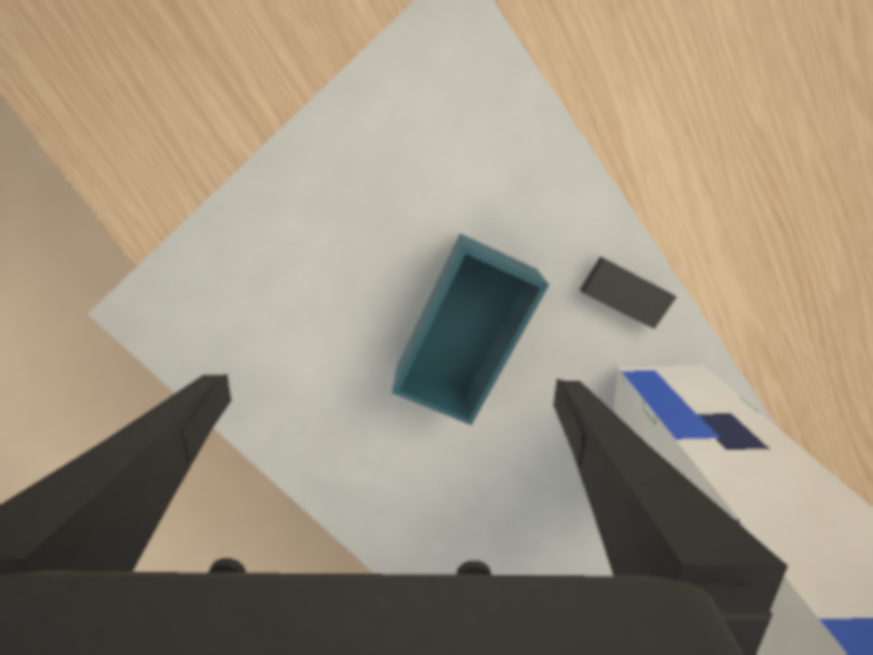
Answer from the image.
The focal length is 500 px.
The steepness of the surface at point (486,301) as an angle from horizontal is 0 deg.
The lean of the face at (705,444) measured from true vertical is 0 deg.
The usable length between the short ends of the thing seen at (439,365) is 4 inches.
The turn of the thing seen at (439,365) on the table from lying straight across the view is 65 deg.
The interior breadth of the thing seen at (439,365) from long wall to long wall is 2 inches.
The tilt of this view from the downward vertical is 20 deg.
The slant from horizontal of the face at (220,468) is 90 deg.
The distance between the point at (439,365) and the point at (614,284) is 5 inches.
